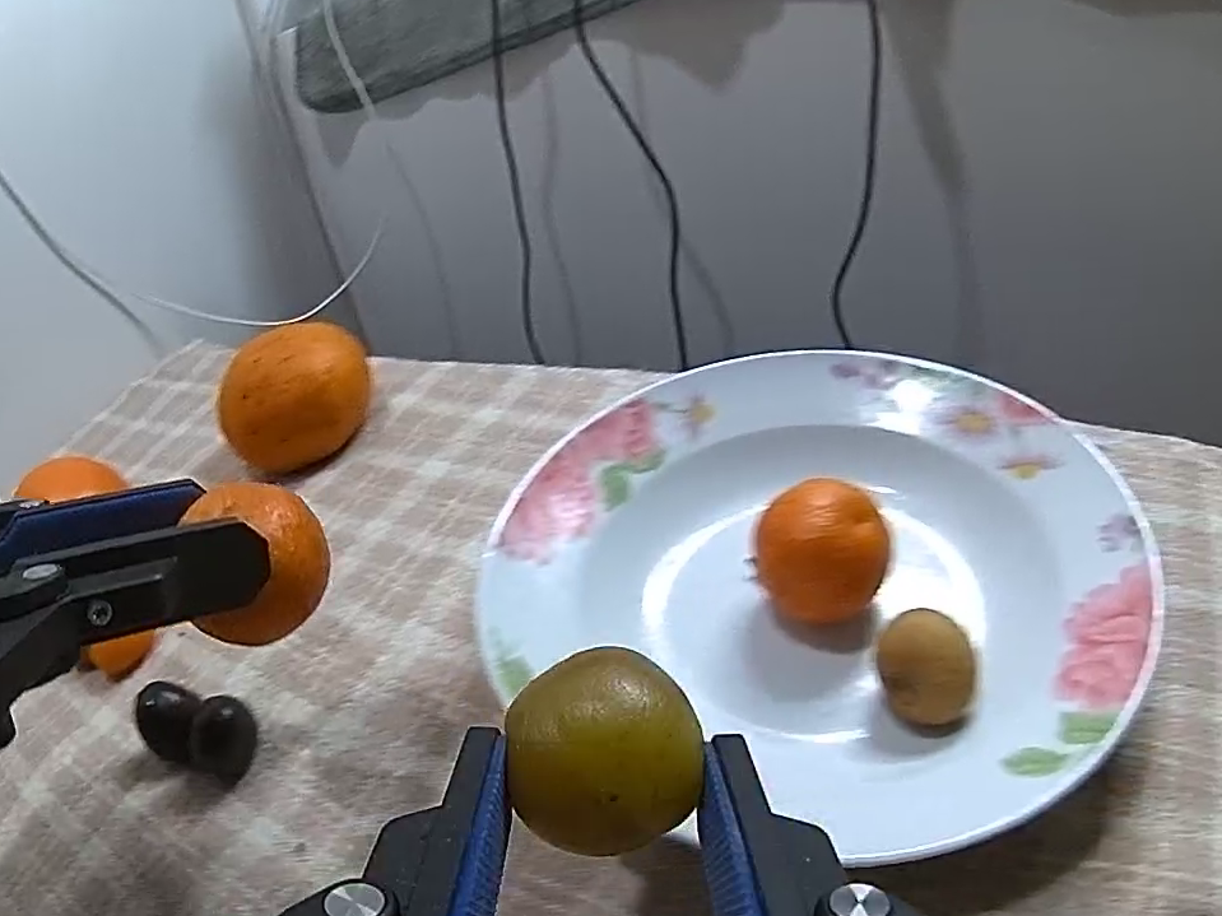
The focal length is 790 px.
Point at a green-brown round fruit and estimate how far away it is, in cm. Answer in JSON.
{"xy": [604, 749], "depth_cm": 11.0}
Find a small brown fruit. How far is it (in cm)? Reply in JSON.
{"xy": [925, 666], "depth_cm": 16.3}
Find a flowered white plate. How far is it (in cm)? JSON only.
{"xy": [1088, 670], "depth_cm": 15.0}
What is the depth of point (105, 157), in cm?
40.1
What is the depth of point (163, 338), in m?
0.49
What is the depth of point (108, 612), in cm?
12.0
